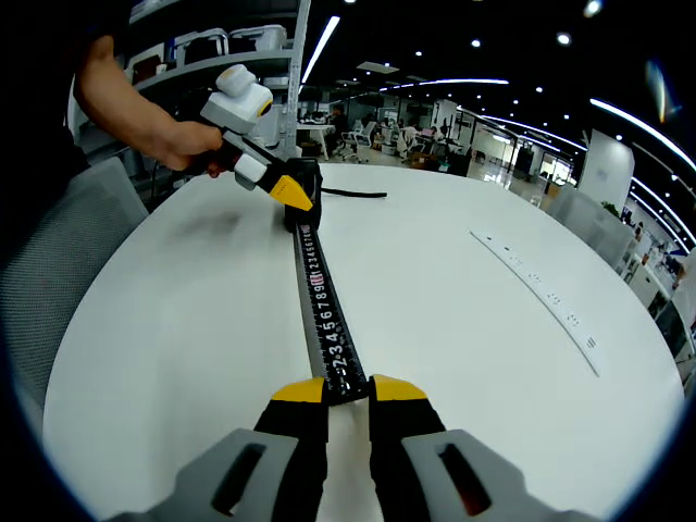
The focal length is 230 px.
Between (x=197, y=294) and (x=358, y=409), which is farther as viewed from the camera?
(x=197, y=294)

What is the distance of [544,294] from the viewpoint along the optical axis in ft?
0.74

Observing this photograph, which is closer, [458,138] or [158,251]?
[158,251]

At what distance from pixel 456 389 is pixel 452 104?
271.33 inches

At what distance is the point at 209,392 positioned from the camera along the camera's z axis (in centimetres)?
11.2

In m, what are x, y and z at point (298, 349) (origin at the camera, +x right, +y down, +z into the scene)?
(-0.037, 0.057, 0.151)

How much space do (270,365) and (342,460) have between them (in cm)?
7.7

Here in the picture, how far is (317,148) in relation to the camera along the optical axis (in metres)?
4.07

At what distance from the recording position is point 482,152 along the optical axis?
4.84 m

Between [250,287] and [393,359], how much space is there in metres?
0.14

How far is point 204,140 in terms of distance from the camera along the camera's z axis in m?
0.18

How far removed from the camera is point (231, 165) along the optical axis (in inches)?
8.42

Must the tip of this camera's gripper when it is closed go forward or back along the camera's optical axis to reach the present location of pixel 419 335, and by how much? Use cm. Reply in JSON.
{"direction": "forward", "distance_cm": 4.5}

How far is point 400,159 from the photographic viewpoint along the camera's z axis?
185.19 inches

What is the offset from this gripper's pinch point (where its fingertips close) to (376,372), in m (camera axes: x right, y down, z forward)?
(0.012, 0.008, 0.017)

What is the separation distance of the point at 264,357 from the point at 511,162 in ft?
22.25

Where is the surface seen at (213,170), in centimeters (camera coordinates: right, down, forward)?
(-16.8, -11.9, 22.6)

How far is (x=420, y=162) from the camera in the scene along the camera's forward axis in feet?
13.84

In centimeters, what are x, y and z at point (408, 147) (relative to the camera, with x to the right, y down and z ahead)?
(123.5, -265.5, 446.0)

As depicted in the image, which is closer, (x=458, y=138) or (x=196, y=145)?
(x=196, y=145)

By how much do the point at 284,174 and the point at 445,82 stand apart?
21.360 ft

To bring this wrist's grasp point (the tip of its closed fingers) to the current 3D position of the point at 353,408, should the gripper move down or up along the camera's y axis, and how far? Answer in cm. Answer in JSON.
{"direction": "down", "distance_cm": 2.2}

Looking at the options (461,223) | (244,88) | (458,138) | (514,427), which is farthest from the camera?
(458,138)

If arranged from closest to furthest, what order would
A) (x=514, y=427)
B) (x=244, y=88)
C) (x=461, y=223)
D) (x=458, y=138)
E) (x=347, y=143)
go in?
(x=514, y=427) < (x=244, y=88) < (x=461, y=223) < (x=347, y=143) < (x=458, y=138)

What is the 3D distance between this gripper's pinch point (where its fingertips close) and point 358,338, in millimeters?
40

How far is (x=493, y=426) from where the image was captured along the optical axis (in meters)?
0.11

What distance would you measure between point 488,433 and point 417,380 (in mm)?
67
